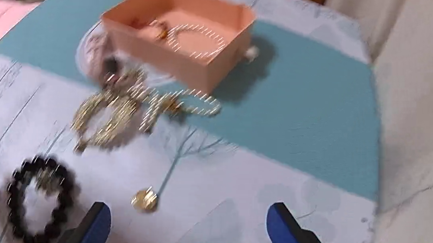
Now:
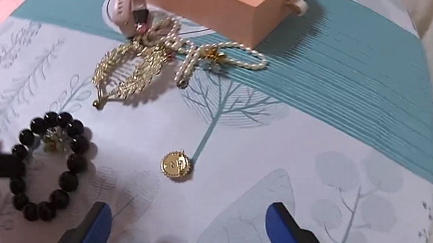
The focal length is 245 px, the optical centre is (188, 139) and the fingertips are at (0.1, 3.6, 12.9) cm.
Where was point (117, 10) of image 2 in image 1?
[91, 65]
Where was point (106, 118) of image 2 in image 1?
[86, 161]
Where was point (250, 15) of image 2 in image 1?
[204, 70]
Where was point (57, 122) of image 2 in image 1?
[45, 164]
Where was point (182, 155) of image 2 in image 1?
[150, 190]
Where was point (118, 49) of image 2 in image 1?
[94, 98]
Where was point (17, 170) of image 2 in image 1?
[12, 203]
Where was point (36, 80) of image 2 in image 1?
[20, 123]
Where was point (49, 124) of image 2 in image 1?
[39, 165]
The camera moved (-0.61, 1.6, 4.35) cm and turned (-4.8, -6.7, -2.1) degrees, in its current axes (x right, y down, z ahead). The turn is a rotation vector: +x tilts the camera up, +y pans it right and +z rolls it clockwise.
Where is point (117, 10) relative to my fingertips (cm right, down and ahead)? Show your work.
Match in image 1: (91, 65)
Lens distortion: too large to triangulate
Estimated depth ~ 18.9 cm
Right of the camera ~ -6.3 cm
Down from the camera ~ -11.5 cm
Offset = (right, down, depth) - fingertips = (-6.3, -11.5, 18.9) - (0.1, 3.6, 12.9) = (-6.4, -15.1, 6.0) cm
Between the fingers? no
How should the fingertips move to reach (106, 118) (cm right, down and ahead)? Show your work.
Match in image 1: (86, 161)
Lens distortion: too large to triangulate
Estimated depth ~ 19.2 cm
Right of the camera ~ -6.8 cm
Down from the camera ~ -1.8 cm
Offset = (right, down, depth) - fingertips = (-6.8, -1.8, 19.2) - (0.1, 3.6, 12.9) = (-6.9, -5.4, 6.3) cm
Between the fingers? no
